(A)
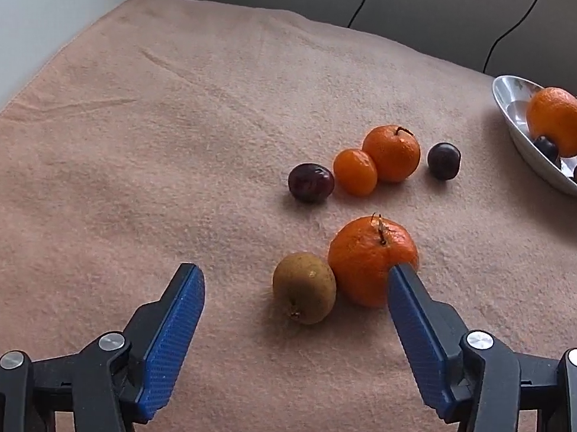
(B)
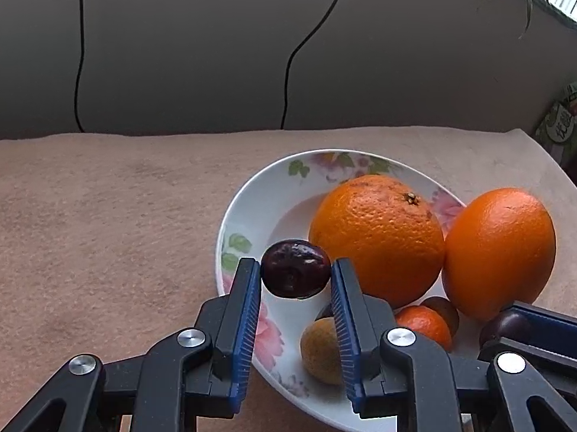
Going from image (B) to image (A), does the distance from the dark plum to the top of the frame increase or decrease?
decrease
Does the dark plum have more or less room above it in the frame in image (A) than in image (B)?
less
